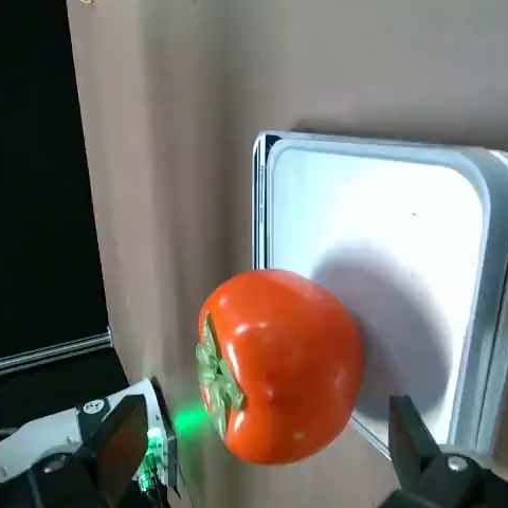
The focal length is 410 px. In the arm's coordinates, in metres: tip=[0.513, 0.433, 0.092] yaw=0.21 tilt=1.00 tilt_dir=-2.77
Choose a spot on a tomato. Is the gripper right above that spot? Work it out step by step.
Tomato: pixel (280, 364)
Where the gripper would land: (303, 387)
Error right in the picture: about -0.006 m
Error up in the picture: about 0.009 m
Picture right, in the arm's axes = (cos(yaw), sin(yaw)) = (cos(0.21), sin(0.21)) = (0.978, 0.208)
Picture up, in the arm's axes = (-sin(yaw), cos(yaw)) = (-0.208, 0.978)
Move = error right * picture right + error up * picture up = -0.006 * (0.978, 0.208) + 0.009 * (-0.208, 0.978) = (-0.008, 0.008) m
New position = tip + move = (0.513, 0.433) + (-0.008, 0.008) = (0.505, 0.441) m
Distance to move = sqrt((-0.008)^2 + 0.008^2) = 0.011 m
Lined up (within 0.02 m)? 0.011 < 0.02, so yes
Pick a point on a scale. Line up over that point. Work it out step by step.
Scale: pixel (397, 243)
Where the gripper would land: (303, 387)
Error right in the picture: about 0.002 m
Error up in the picture: about 0.053 m
Picture right, in the arm's axes = (cos(yaw), sin(yaw)) = (cos(0.21), sin(0.21)) = (0.978, 0.208)
Picture up, in the arm's axes = (-sin(yaw), cos(yaw)) = (-0.208, 0.978)
Move = error right * picture right + error up * picture up = 0.002 * (0.978, 0.208) + 0.053 * (-0.208, 0.978) = (-0.009, 0.052) m
New position = tip + move = (0.513, 0.433) + (-0.009, 0.052) = (0.504, 0.485) m
Distance to move = sqrt((-0.009)^2 + 0.052^2) = 0.053 m
Lined up to begin with (within 0.02 m)? 0.053 >= 0.02, so no
